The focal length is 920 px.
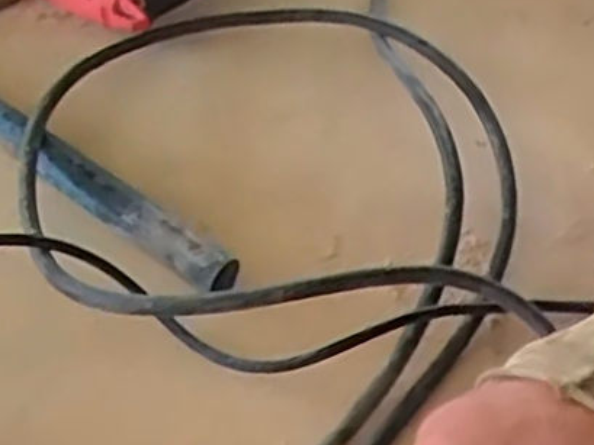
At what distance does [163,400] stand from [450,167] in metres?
0.196

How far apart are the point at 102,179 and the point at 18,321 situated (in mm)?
100

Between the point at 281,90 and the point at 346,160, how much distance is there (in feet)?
0.233

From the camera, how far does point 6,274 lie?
50.0 cm

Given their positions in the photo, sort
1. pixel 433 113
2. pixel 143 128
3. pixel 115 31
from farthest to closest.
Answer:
pixel 115 31 > pixel 143 128 > pixel 433 113

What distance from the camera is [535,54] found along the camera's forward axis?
2.126ft

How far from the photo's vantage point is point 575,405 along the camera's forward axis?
0.251 metres

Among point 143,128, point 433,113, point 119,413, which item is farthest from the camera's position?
point 143,128

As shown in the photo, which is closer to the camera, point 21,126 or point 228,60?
point 21,126

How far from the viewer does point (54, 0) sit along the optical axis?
66.9 cm

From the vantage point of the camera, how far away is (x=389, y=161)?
1.929 feet

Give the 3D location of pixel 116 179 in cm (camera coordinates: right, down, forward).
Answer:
(-10.6, -2.6, 54.4)

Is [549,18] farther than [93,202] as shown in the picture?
Yes

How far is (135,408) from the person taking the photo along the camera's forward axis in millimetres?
467

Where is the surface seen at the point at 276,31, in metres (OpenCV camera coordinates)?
(-0.014, -0.135, 0.648)

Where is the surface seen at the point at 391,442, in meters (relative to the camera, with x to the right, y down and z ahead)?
(0.046, 0.107, 0.450)

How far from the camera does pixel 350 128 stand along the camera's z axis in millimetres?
605

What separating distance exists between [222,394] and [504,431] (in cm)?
24.6

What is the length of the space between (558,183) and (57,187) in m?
0.303

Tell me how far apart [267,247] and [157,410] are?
118 mm

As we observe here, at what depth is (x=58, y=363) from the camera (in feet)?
1.560

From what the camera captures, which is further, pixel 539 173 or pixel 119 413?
pixel 539 173

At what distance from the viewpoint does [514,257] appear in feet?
1.698
